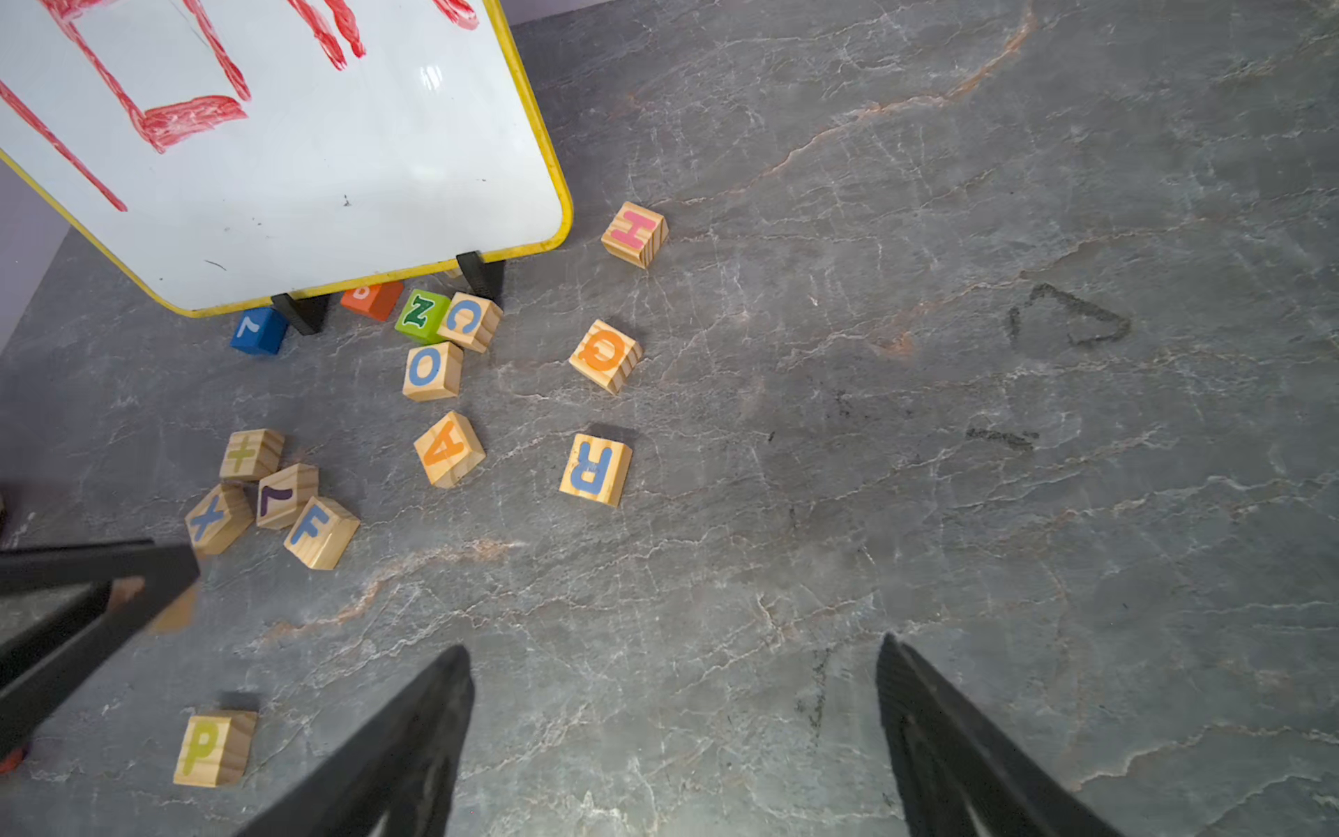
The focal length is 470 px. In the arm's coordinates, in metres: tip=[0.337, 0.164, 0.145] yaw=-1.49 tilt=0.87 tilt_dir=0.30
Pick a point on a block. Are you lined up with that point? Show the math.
Block: at (448, 448)
Spot straight below the gripper: (749, 639)
Gap right in the picture ~ -0.164 m
Gap up in the picture ~ 0.090 m
Picture right, in the arm's axes = (cos(yaw), sin(yaw)) = (cos(-1.49), sin(-1.49)) = (0.081, -0.997)
Picture up, in the arm's axes = (-sin(yaw), cos(yaw)) = (0.997, 0.081)
Move = gap right * picture right + gap up * picture up = -0.164 * (0.081, -0.997) + 0.090 * (0.997, 0.081) = (0.076, 0.171) m
Target = tip + move = (0.337, 0.164) + (0.076, 0.171) = (0.413, 0.335) m
Length of the move = sqrt(0.076**2 + 0.171**2) = 0.187 m
Lined up (within 0.02 m)? 0.187 >= 0.02, so no
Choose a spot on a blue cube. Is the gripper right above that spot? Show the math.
Blue cube: at (259, 332)
Spot straight below the gripper: (749, 639)
Gap right in the picture ~ -0.338 m
Gap up in the picture ~ 0.181 m
Picture right, in the arm's axes = (cos(yaw), sin(yaw)) = (cos(-1.49), sin(-1.49)) = (0.081, -0.997)
Picture up, in the arm's axes = (-sin(yaw), cos(yaw)) = (0.997, 0.081)
Move = gap right * picture right + gap up * picture up = -0.338 * (0.081, -0.997) + 0.181 * (0.997, 0.081) = (0.153, 0.352) m
Target = tip + move = (0.337, 0.164) + (0.153, 0.352) = (0.490, 0.516) m
Length of the move = sqrt(0.153**2 + 0.352**2) = 0.384 m
Lined up (within 0.02 m)? 0.384 >= 0.02, so no
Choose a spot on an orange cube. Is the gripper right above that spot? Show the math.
Orange cube: at (371, 298)
Spot straight below the gripper: (749, 639)
Gap right in the picture ~ -0.245 m
Gap up in the picture ~ 0.194 m
Picture right, in the arm's axes = (cos(yaw), sin(yaw)) = (cos(-1.49), sin(-1.49)) = (0.081, -0.997)
Picture up, in the arm's axes = (-sin(yaw), cos(yaw)) = (0.997, 0.081)
Move = gap right * picture right + gap up * picture up = -0.245 * (0.081, -0.997) + 0.194 * (0.997, 0.081) = (0.174, 0.260) m
Target = tip + move = (0.337, 0.164) + (0.174, 0.260) = (0.511, 0.424) m
Length of the move = sqrt(0.174**2 + 0.260**2) = 0.313 m
Lined up (within 0.02 m)? 0.313 >= 0.02, so no
